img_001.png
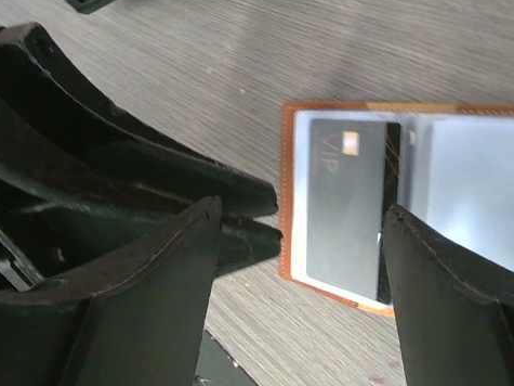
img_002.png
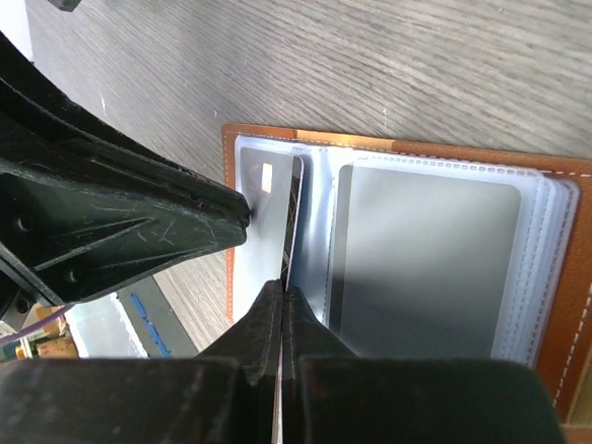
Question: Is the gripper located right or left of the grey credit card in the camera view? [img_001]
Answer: Left

